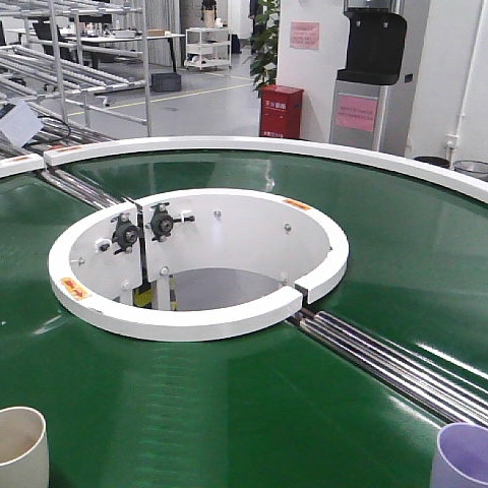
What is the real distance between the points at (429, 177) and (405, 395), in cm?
95.8
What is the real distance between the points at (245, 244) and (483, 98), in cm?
264.3
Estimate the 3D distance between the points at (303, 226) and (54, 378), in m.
0.70
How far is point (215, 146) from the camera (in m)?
1.83
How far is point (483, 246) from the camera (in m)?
1.13
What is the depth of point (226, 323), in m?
0.82
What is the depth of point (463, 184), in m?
1.43
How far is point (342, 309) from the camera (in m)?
0.92
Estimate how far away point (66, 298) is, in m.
0.90
